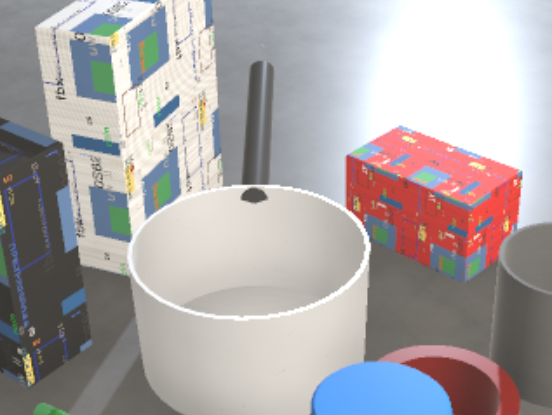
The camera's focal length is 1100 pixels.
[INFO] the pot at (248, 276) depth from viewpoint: 88 cm
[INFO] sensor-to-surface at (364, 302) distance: 77 cm
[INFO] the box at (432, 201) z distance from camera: 88 cm
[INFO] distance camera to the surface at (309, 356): 73 cm
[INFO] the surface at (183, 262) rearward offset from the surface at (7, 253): 12 cm
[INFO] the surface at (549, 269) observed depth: 81 cm
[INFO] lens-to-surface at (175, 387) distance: 76 cm
